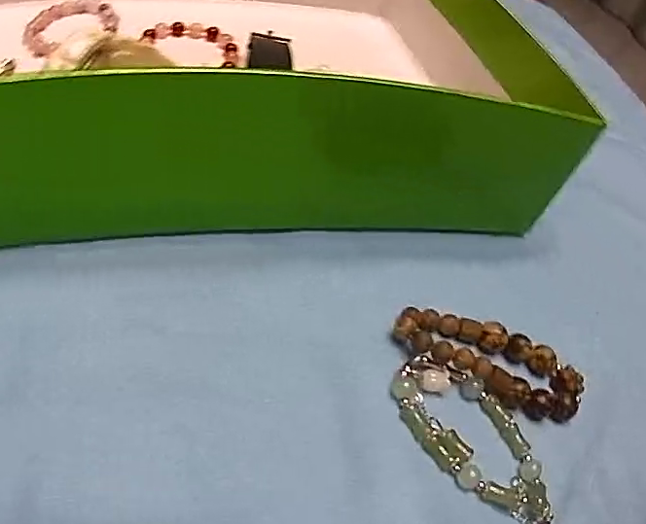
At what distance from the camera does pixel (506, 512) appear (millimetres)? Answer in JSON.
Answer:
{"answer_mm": 180}
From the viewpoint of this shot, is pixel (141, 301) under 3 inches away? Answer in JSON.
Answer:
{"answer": false}
